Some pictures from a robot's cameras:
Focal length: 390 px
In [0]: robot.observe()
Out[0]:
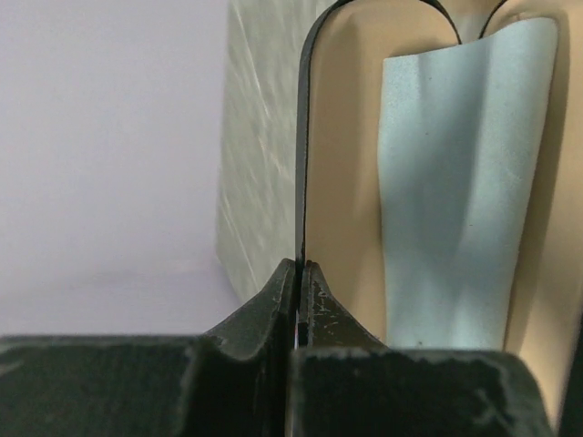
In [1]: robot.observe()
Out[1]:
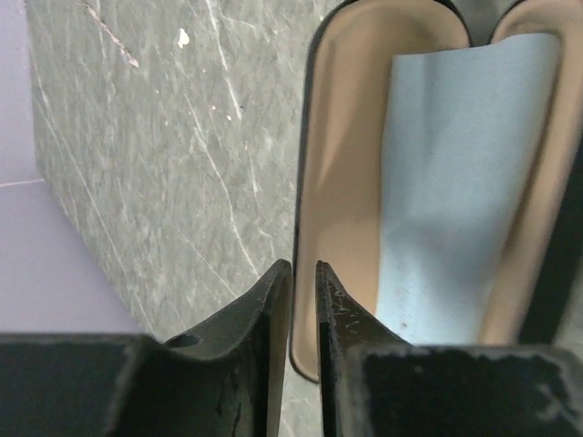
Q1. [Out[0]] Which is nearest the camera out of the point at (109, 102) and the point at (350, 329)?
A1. the point at (350, 329)

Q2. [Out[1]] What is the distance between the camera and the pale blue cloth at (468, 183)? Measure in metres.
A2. approx. 0.131 m

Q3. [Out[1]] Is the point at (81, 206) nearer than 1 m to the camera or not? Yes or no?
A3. yes

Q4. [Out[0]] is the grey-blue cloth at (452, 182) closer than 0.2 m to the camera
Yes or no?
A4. yes

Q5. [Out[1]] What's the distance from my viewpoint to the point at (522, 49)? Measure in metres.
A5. approx. 0.109 m

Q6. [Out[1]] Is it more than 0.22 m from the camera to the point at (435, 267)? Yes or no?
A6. no

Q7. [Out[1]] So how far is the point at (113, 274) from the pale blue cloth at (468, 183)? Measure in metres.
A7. approx. 0.426 m

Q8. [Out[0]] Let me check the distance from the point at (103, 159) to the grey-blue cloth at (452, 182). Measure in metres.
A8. approx. 0.547 m

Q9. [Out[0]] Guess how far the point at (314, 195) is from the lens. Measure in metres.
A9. approx. 0.135 m

